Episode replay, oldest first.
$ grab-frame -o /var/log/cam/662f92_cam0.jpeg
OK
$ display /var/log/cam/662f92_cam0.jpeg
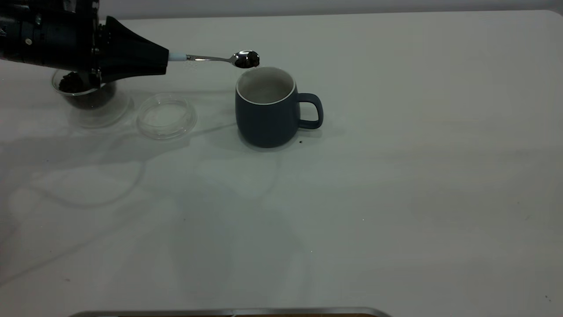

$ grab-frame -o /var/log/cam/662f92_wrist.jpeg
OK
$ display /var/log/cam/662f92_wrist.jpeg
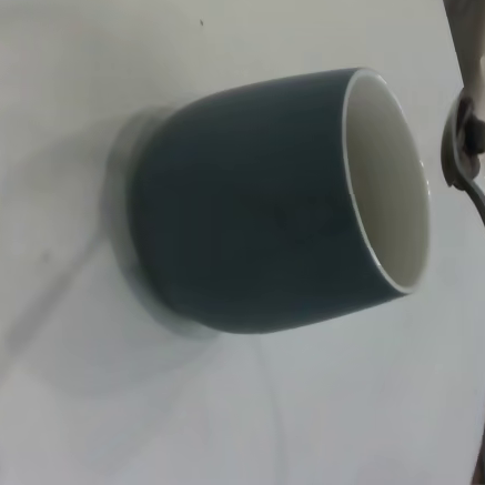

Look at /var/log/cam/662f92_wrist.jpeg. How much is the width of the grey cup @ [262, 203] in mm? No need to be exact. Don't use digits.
one hundred thirteen millimetres
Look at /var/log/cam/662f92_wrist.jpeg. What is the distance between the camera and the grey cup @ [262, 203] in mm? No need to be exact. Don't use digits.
two hundred eleven millimetres
